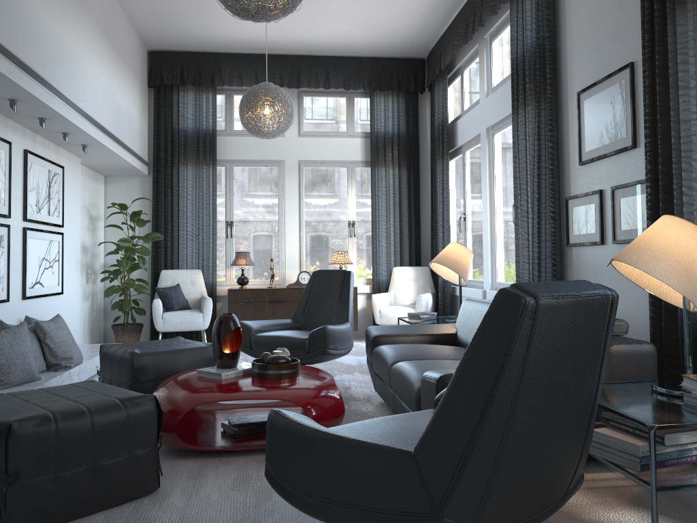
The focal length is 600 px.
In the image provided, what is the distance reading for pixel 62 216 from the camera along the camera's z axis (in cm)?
511

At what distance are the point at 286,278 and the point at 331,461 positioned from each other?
555 cm

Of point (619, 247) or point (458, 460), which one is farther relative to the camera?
point (619, 247)

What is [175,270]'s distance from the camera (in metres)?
6.58

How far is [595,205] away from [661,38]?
1072 millimetres

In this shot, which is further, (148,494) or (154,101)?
(154,101)

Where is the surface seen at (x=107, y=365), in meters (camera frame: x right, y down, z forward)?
(-1.48, 0.79, 3.71)

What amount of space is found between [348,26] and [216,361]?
14.0 feet

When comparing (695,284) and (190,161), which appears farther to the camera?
(190,161)

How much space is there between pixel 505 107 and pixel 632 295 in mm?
2269

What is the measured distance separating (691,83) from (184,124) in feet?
17.8

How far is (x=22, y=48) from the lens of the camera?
3.42m

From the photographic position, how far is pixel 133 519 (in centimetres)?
206

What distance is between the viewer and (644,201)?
3.13 m

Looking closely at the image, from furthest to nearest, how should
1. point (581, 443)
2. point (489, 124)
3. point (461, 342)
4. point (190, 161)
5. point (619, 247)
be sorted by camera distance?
point (190, 161) > point (489, 124) > point (461, 342) > point (619, 247) > point (581, 443)

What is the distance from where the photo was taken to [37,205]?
180 inches

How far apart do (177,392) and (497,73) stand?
3989 millimetres

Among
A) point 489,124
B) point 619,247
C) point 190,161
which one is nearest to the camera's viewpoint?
point 619,247

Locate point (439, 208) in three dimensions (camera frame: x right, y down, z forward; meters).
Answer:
(0.99, -0.32, 6.59)

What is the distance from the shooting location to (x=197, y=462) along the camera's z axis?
2.64m

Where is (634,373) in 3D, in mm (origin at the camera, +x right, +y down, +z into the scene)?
(1140, 544, 2408)

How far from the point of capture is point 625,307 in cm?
334

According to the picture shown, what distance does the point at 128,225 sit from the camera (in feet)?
20.7
